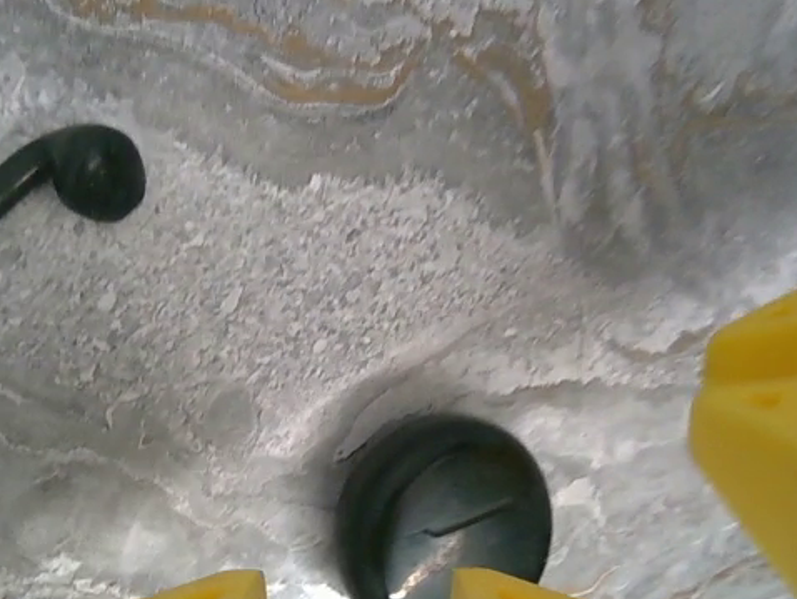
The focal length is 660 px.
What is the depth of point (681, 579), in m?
0.186
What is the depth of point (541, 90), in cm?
15.5
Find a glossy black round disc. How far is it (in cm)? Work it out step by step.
Pixel: (446, 494)
Edge pixels: (347, 590), (529, 454)
Size in the image = √((529 - 347)² + (590 - 454)²) = 227 px
True size ≈ 4.7 cm
Depth = focal length · true size / size in the image = 660 · 4.7 / 227 = 13.7 cm
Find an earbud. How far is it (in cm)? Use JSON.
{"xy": [94, 164], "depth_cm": 10.7}
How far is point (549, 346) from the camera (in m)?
0.161
